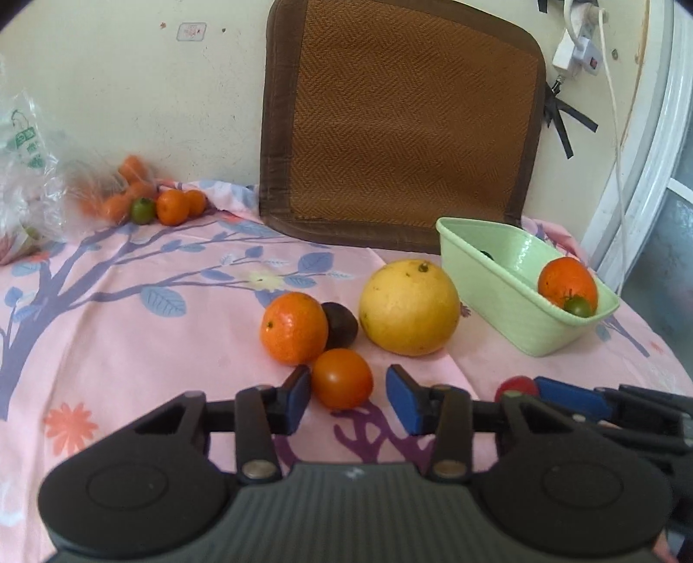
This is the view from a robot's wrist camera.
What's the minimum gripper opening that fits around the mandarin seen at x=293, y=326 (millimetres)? 36 millimetres
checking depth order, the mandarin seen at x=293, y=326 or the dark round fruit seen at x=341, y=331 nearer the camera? the mandarin
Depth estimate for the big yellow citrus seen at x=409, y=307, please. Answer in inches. 7.1 inches
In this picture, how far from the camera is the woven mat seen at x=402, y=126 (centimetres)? 35.1 centimetres
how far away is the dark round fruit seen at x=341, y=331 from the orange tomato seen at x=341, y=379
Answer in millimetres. 40 millimetres
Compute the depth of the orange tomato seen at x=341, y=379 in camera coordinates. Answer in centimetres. 14.8 centimetres
